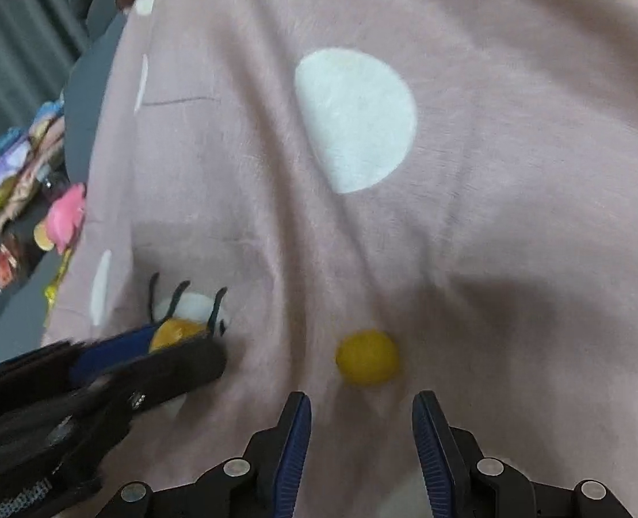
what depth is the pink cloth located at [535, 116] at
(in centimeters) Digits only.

13.2

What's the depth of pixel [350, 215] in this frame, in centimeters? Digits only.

15.9

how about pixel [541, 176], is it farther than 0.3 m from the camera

No

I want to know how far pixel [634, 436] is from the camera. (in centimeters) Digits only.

7.9

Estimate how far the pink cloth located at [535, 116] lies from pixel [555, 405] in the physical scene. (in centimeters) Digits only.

12.7

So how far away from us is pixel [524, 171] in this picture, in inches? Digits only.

5.2

